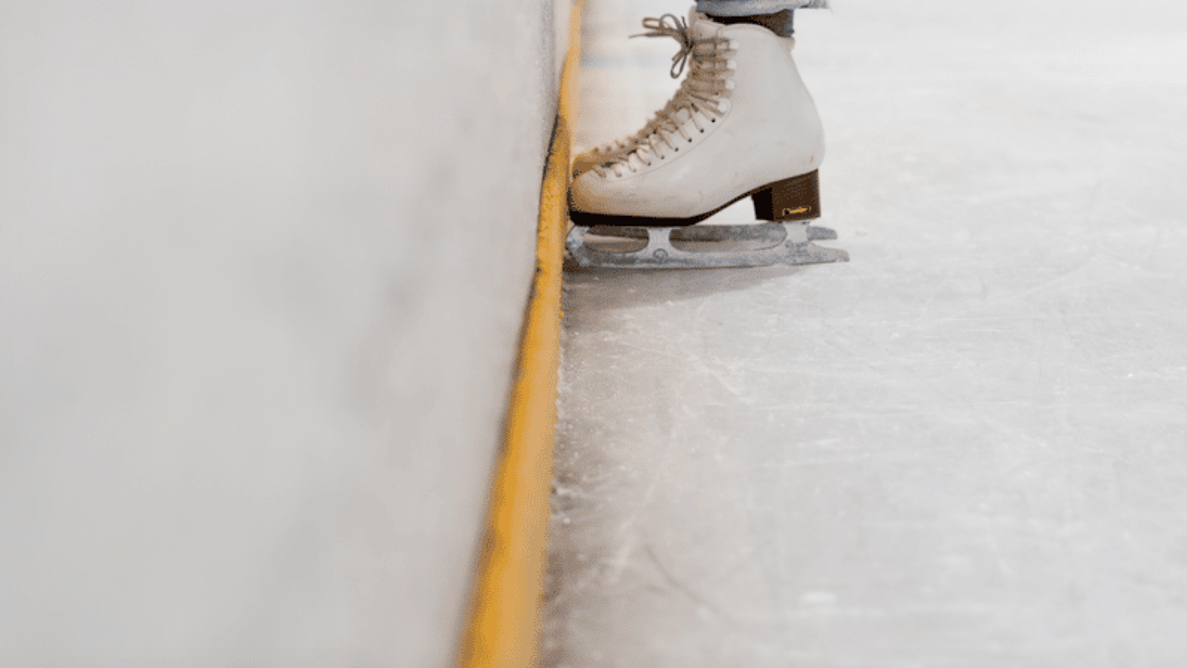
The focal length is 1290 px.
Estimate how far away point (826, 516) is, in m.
0.839
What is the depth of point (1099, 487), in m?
0.872
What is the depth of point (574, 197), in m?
1.253
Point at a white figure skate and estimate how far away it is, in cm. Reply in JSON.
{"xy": [711, 162], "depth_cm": 124.2}
